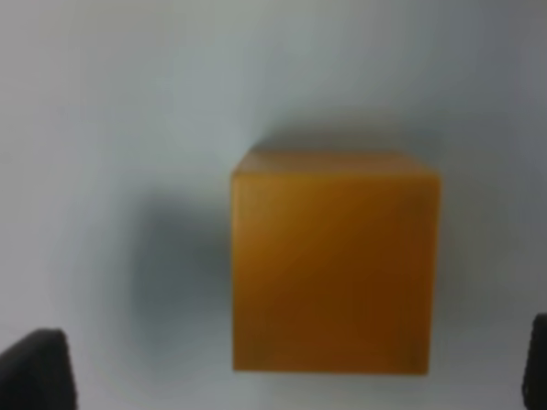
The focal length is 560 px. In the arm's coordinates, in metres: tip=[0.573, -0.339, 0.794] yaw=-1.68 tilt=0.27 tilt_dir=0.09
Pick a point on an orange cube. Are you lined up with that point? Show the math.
Orange cube: pixel (334, 263)
Spot straight below the gripper: (287, 348)
Error right in the image ≈ 0.009 m
Error up in the image ≈ 0.021 m
Image right, in the arm's axes = (cos(yaw), sin(yaw)) = (cos(-1.68), sin(-1.68)) = (-0.109, -0.994)
Image up, in the arm's axes = (-sin(yaw), cos(yaw)) = (0.994, -0.109)
Move = error right × image right + error up × image up = 0.009 × (-0.109, -0.994) + 0.021 × (0.994, -0.109) = (0.020, -0.011) m
Target = tip + move = (0.573, -0.339) + (0.020, -0.011) = (0.593, -0.350) m
Distance to move = √(0.020² + (-0.011)²) = 0.023 m
Lined up (within 0.02 m)? 0.023 ≥ 0.02, so no
